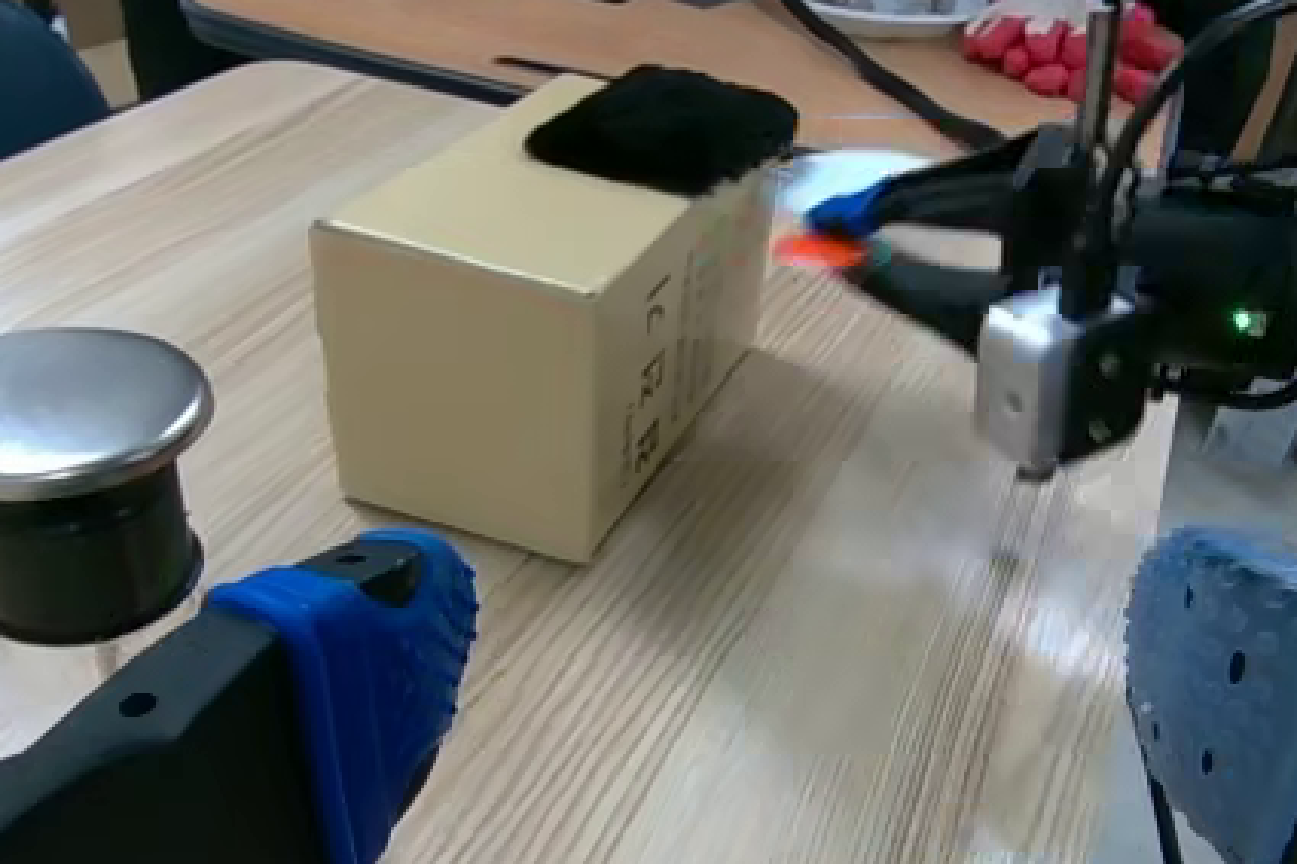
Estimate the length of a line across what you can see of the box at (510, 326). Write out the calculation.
Actual span ≈ 12.8 cm
Edges: (409, 514), (590, 178)
Span in pixels = √((590 - 409)² + (514 - 178)²) = 382 px
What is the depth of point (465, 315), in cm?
35.8
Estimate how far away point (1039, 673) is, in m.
0.386
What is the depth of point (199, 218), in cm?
57.6
